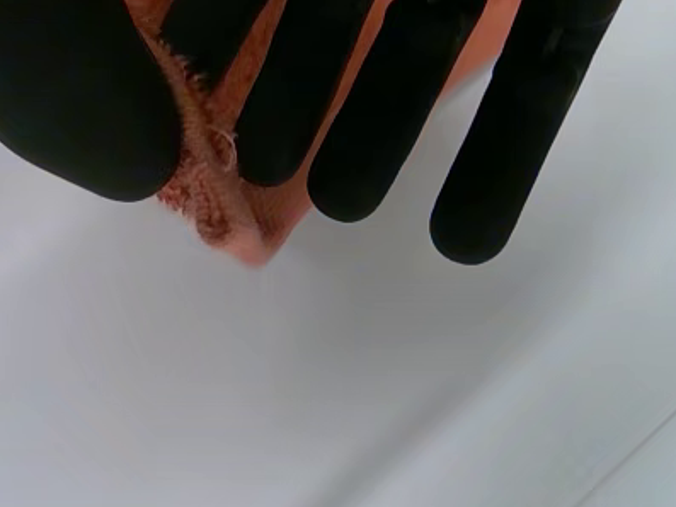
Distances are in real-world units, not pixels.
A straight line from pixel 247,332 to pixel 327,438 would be 5 cm long.
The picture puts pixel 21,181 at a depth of 23 cm.
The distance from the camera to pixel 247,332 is 25 cm.
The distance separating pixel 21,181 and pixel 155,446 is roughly 11 cm.
